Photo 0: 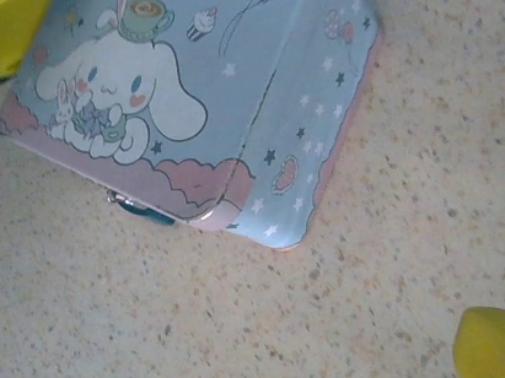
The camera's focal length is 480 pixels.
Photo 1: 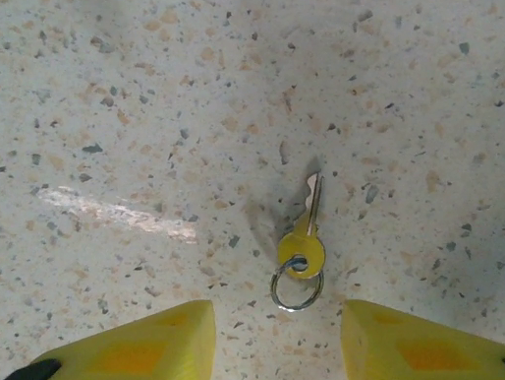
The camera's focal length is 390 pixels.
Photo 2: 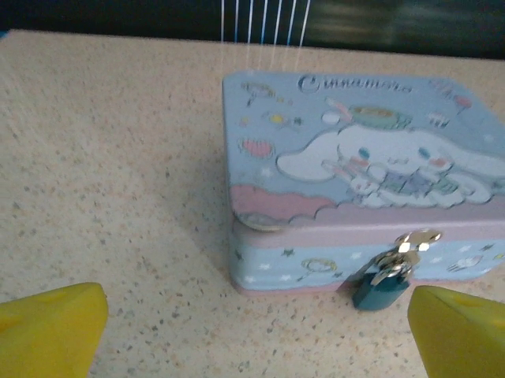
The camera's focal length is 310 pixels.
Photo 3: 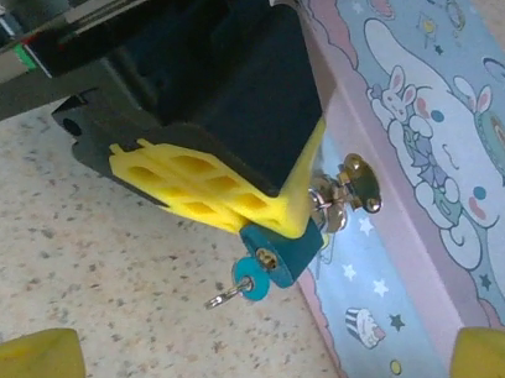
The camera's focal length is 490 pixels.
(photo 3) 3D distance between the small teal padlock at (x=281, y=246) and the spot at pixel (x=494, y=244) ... 0.085 m
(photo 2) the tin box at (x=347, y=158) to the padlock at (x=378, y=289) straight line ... 0.074 m
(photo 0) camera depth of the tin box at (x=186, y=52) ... 0.195 m
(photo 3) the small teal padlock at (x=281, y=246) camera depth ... 0.157 m
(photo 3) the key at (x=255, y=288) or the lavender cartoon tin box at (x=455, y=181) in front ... The key
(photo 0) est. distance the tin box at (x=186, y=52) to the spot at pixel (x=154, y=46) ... 0.020 m
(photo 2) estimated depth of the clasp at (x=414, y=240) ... 0.142 m
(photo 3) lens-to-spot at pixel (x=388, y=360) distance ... 0.189 m
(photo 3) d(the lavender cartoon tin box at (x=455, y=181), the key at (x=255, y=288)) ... 0.090 m
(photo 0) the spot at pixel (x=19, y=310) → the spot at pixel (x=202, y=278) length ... 0.154 m
